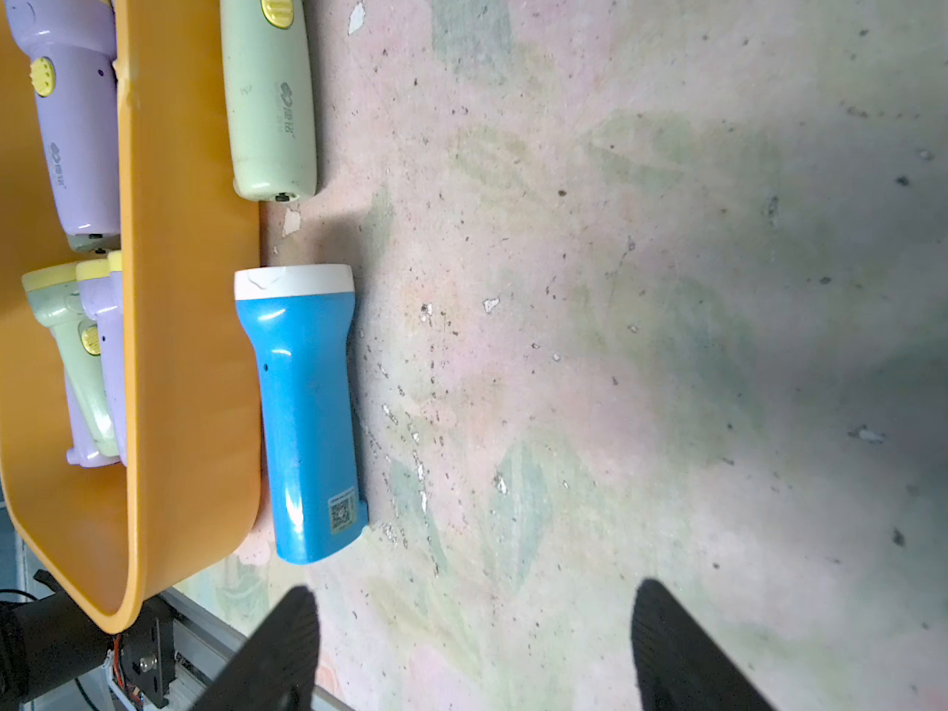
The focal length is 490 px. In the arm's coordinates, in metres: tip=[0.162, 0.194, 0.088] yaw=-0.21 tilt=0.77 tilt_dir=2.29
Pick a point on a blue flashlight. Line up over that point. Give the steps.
Blue flashlight: at (304, 415)
Going straight down, the gripper lands at: (617, 485)
Gap right in the picture ≈ -0.115 m
Gap up in the picture ≈ 0.012 m
Picture right, in the arm's axes = (cos(yaw), sin(yaw)) = (cos(-0.21), sin(-0.21)) = (0.978, -0.208)
Picture up, in the arm's axes = (-sin(yaw), cos(yaw)) = (0.208, 0.978)
Move = gap right × picture right + gap up × picture up = -0.115 × (0.978, -0.208) + 0.012 × (0.208, 0.978) = (-0.110, 0.036) m
Target = tip + move = (0.162, 0.194) + (-0.110, 0.036) = (0.052, 0.230) m
Distance to move = √((-0.110)² + 0.036²) = 0.116 m
Already lined up (within 0.02 m)? 0.116 ≥ 0.02, so no
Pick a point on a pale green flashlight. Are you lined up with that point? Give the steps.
Pale green flashlight: at (268, 68)
Going straight down, the gripper lands at: (617, 485)
Gap right in the picture ≈ -0.141 m
Gap up in the picture ≈ 0.148 m
Picture right, in the arm's axes = (cos(yaw), sin(yaw)) = (cos(-0.21), sin(-0.21)) = (0.978, -0.208)
Picture up, in the arm's axes = (-sin(yaw), cos(yaw)) = (0.208, 0.978)
Move = gap right × picture right + gap up × picture up = -0.141 × (0.978, -0.208) + 0.148 × (0.208, 0.978) = (-0.107, 0.174) m
Target = tip + move = (0.162, 0.194) + (-0.107, 0.174) = (0.055, 0.368) m
Distance to move = √((-0.107)² + 0.174²) = 0.204 m
Lined up (within 0.02 m)? 0.204 ≥ 0.02, so no
